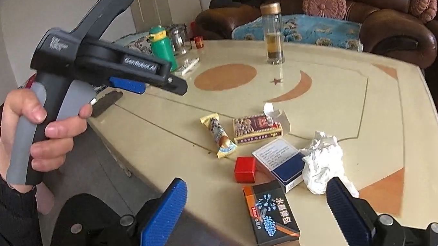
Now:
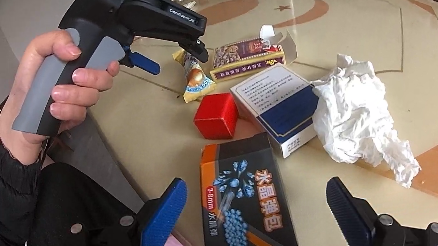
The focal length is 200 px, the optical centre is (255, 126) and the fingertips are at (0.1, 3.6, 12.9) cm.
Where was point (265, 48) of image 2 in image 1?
[270, 124]
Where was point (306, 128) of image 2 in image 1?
[297, 177]
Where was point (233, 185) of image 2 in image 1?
[265, 205]
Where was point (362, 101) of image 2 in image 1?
[326, 164]
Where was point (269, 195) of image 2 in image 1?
[283, 208]
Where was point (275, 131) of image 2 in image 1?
[281, 179]
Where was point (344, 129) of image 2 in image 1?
[317, 177]
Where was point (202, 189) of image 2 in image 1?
[249, 208]
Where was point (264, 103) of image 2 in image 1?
[274, 163]
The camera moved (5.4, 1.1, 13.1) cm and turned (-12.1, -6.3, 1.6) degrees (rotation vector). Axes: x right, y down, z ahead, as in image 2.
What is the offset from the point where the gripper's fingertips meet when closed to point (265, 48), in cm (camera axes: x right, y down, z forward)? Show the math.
Match in image 1: (270, 124)
Lens distortion: too large to triangulate
Depth ≈ 22.5 cm
Right of the camera ≈ 1.2 cm
Down from the camera ≈ -9.2 cm
Offset = (right, down, depth) - fingertips = (1.2, -9.2, 22.5) - (0.1, 3.6, 12.9) = (1.1, -12.8, 9.6) cm
Would closing now pinch that exact spot? no
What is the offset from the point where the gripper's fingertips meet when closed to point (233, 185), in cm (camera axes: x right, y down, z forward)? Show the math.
Match in image 1: (265, 205)
Lens distortion: small
With the camera's turn undone = (265, 205) rotated by (12.1, 6.3, -1.6) degrees = (288, 159)
Shift in x = 288 - 233 = 55 px
Pixels from centre = 288 - 255 = 33 px
Depth = (focal length × move right - pixels from centre × move ahead) / shift = (200 × 5.4 - 33 × 13.1) / 55 = (1080 - 432.3) / 55 = 647.7 / 55 = 11.8 cm
Right of the camera ≈ -1.4 cm
Down from the camera ≈ 3.6 cm
Offset = (right, down, depth) - fingertips = (-1.4, 3.6, 11.8) - (0.1, 3.6, 12.9) = (-1.5, 0.0, -1.1) cm
Would closing now pinch that exact spot? yes
